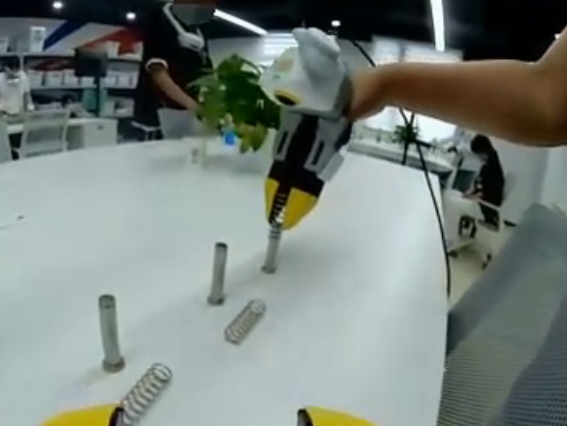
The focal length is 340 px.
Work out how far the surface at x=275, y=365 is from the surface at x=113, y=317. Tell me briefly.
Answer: It's about 0.4 ft.
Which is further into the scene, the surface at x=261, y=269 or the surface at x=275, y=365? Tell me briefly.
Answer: The surface at x=261, y=269 is further.
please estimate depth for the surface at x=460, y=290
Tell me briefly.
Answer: I'd say 7.7 ft.
